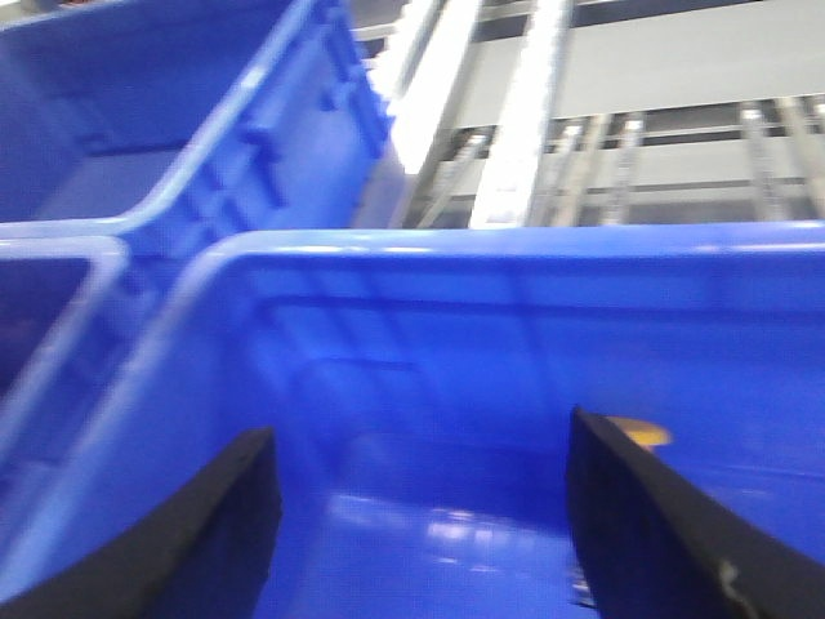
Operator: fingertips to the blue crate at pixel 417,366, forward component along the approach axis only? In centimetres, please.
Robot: 16.7 cm.
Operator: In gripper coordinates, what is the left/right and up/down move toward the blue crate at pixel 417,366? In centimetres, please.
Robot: Right 0.1 cm, down 6.4 cm.
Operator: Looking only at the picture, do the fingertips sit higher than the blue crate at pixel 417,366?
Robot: No.
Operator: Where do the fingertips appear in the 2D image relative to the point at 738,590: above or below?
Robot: Above.
